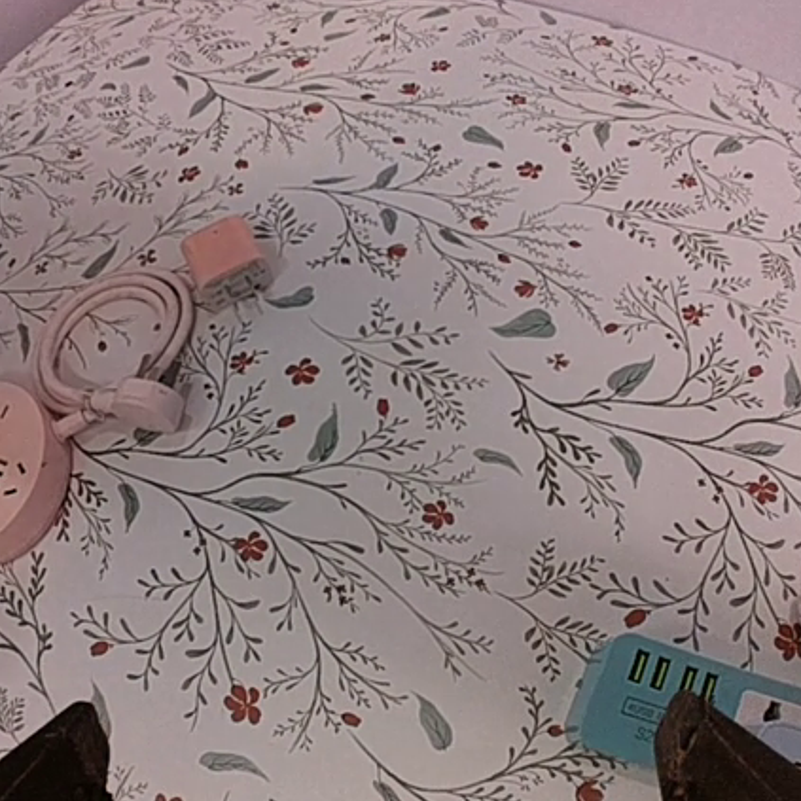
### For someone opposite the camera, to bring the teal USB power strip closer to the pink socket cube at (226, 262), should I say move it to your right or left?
right

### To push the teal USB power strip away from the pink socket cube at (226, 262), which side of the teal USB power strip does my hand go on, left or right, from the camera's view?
left

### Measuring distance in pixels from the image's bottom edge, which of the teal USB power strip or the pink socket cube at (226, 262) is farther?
the pink socket cube

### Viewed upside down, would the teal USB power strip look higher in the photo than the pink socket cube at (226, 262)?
yes

